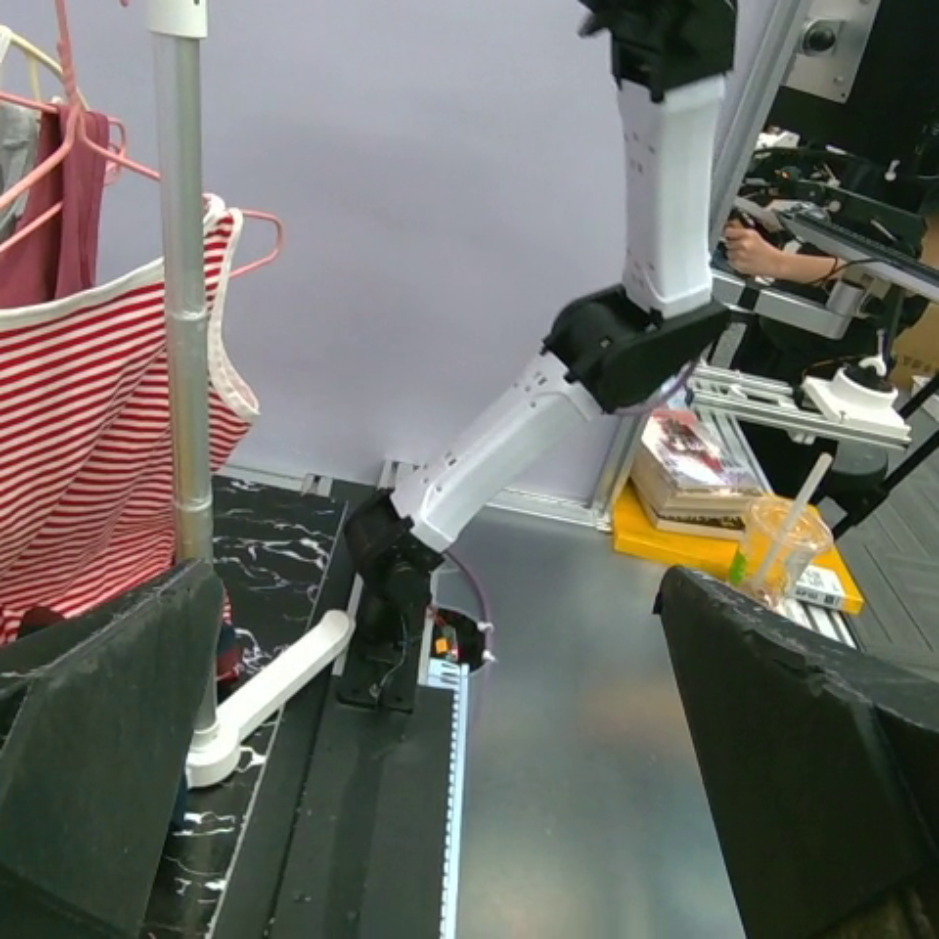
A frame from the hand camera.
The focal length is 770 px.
### Along the approach axis, how far is the red garment seen at x=0, y=439 ahead of the jaws?
A: 0.20 meters
B: 0.75 meters
C: 0.39 meters
D: 0.10 meters
A

### To grab the red garment seen at x=0, y=439, do I steer left or right?
A: right
B: left
B

